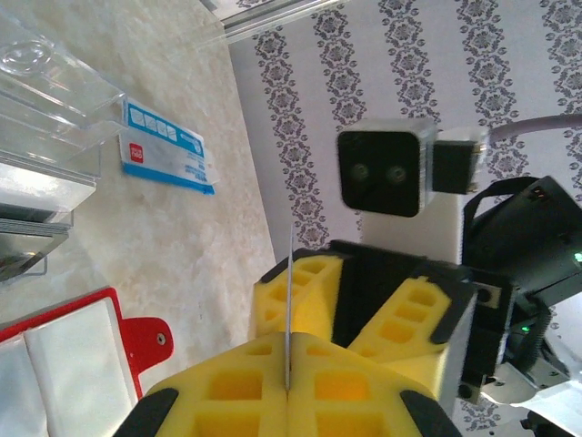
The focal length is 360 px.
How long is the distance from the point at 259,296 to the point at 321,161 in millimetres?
638

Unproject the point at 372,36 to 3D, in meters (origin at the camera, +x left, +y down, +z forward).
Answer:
(-0.174, -0.368, 0.709)

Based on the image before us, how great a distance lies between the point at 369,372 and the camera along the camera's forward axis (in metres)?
0.070

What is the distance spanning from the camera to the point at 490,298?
0.159 m

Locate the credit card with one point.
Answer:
(288, 301)

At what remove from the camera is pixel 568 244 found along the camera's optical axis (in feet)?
0.627

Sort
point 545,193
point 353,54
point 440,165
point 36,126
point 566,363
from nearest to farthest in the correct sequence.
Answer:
point 440,165
point 36,126
point 545,193
point 566,363
point 353,54

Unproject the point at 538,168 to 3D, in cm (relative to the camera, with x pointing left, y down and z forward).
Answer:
(-45.5, -9.4, 63.4)

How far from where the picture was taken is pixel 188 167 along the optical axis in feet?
1.481

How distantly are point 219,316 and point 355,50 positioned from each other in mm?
581

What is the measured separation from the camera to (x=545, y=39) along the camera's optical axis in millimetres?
628

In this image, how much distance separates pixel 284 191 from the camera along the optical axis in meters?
0.781

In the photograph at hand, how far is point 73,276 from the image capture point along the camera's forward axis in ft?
0.859

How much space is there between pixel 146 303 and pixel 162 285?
0.102ft

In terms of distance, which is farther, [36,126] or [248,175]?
[248,175]

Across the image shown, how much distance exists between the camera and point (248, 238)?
613 millimetres

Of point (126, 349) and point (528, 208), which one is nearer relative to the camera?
point (528, 208)

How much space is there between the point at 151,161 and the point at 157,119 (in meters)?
0.056
